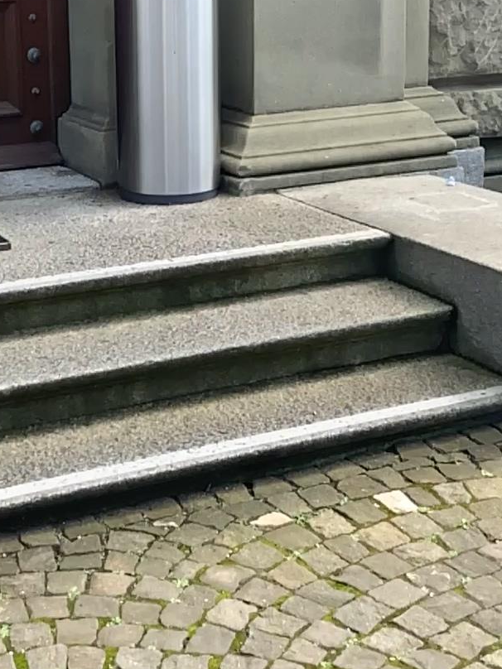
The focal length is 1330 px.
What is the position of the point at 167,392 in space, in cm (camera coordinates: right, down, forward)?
(-23, 15, 365)

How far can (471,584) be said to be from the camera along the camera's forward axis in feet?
9.67

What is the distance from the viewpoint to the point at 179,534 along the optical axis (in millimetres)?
3140

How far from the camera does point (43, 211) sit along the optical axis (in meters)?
4.36

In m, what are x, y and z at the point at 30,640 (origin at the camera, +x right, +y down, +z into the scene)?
(-0.44, 0.61, 2.72)

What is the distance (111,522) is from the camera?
3.20 m

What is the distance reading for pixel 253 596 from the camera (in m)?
2.88

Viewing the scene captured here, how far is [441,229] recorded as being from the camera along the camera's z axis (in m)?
4.18

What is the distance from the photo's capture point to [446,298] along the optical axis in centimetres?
419

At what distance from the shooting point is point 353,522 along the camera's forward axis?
3211 mm

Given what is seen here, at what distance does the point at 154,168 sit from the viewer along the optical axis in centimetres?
463
